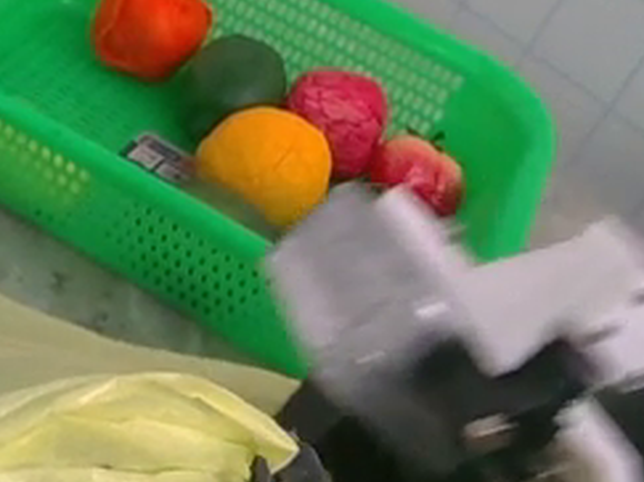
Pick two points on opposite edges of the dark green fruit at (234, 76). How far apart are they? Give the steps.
Physical span ≈ 6.5 cm
Endpoints: (182, 100), (279, 57)
Span in pixels = √((279 − 182)² + (100 − 57)²) = 106 px
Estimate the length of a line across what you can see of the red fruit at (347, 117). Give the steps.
Physical span ≈ 6.3 cm
Endpoints: (315, 69), (373, 155)
Span in pixels = √((373 − 315)² + (155 − 69)²) = 104 px
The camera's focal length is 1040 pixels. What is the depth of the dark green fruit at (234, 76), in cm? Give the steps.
Distance = focal length × physical span / span in pixels = 1040 × 6.5 / 106 = 63.8 cm
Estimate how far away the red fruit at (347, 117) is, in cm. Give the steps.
Distance = focal length × physical span / span in pixels = 1040 × 6.3 / 104 = 63.0 cm
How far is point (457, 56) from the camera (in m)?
0.651
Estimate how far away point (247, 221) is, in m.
0.538
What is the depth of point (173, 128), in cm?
65.1
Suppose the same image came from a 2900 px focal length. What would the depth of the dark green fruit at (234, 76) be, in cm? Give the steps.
Distance = focal length × physical span / span in pixels = 2900 × 6.5 / 106 = 177.8 cm
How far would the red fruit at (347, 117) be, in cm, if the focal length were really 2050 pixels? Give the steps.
Distance = focal length × physical span / span in pixels = 2050 × 6.3 / 104 = 124.2 cm
